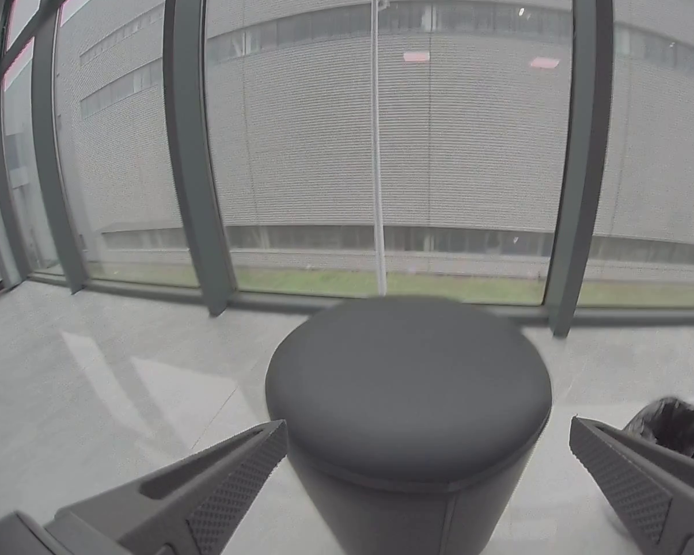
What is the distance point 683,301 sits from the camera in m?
0.761

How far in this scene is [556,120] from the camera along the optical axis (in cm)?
72.7

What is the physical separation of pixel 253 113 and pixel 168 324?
0.941m

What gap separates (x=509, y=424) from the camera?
188 mm

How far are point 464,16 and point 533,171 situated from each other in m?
0.559

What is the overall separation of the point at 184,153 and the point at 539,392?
1305mm

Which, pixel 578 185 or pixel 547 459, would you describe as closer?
pixel 547 459

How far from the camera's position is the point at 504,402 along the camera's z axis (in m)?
0.205

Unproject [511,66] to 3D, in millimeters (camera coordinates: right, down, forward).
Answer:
(472, -668, 705)

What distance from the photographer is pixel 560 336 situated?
0.873 meters

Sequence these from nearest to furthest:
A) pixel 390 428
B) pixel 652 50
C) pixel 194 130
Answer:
1. pixel 390 428
2. pixel 652 50
3. pixel 194 130

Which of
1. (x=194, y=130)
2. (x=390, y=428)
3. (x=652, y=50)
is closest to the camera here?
(x=390, y=428)

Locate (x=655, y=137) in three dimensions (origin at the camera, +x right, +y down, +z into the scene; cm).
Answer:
(99.6, -48.9, 59.2)

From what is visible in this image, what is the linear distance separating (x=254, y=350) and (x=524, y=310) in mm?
995

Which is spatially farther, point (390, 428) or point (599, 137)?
point (599, 137)

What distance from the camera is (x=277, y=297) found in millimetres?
1289

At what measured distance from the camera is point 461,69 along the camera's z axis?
762 mm

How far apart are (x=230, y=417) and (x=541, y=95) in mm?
1344

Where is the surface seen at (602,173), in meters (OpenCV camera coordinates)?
(0.745, -0.323, 0.650)

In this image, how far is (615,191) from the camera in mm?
720

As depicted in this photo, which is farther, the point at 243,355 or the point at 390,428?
the point at 243,355

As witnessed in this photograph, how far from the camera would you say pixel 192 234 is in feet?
3.872

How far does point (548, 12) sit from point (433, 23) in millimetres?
374
